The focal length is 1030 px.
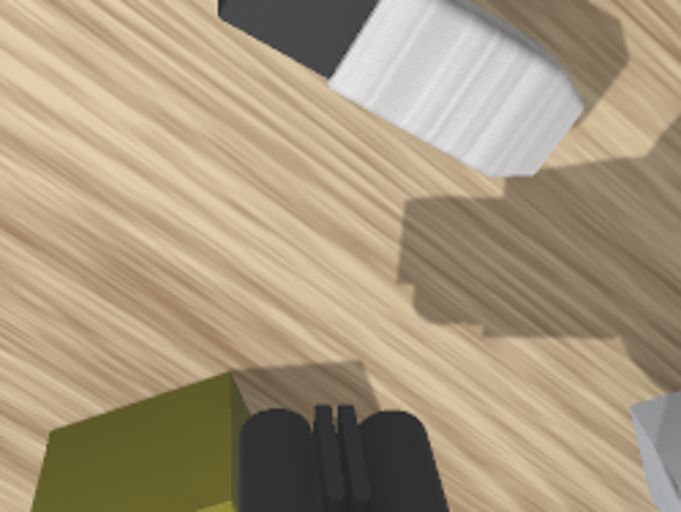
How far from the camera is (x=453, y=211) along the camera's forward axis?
6.52 inches

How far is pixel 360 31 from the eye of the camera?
0.437 ft

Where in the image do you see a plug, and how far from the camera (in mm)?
(401,44), 133 mm

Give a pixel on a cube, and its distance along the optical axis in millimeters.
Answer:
(132, 510), 150 millimeters

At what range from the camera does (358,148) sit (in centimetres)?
15.9

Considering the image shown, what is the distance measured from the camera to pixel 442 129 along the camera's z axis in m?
0.139

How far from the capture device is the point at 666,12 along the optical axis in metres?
0.155

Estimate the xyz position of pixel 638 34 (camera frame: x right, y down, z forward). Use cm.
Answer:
(4.3, -3.3, 15.6)

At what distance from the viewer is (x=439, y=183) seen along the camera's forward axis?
163 millimetres

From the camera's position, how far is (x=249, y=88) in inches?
6.02

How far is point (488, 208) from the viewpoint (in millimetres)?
166

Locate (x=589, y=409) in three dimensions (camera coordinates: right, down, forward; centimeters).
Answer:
(4.3, 2.7, 18.6)

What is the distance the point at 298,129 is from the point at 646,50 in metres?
0.052
